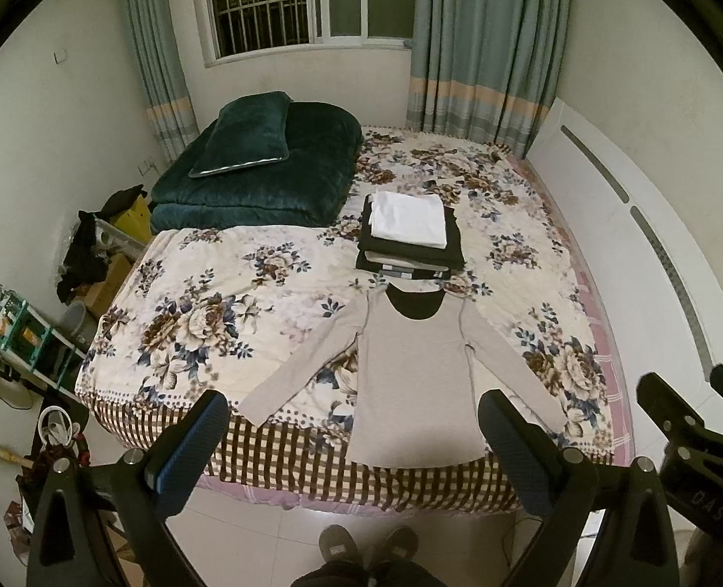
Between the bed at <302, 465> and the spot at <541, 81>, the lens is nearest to the bed at <302, 465>.
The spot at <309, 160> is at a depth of 1013 millimeters.
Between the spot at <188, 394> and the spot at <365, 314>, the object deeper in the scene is the spot at <365, 314>.
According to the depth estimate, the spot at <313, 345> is 752 millimeters from the camera.
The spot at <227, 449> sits 559 millimeters from the camera.
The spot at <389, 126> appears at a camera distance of 1595 millimeters.
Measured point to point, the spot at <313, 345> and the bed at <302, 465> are 303 millimeters apart.
